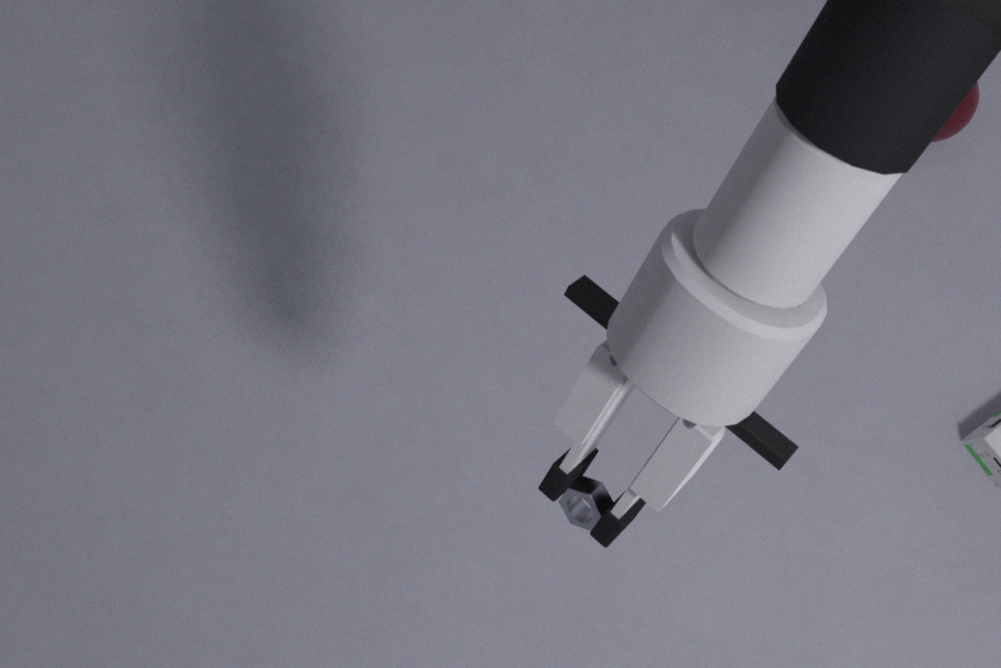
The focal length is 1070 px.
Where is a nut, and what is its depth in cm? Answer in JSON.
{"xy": [590, 494], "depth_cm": 44.5}
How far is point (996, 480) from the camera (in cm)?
78.6
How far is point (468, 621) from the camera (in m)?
0.78
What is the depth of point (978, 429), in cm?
79.1
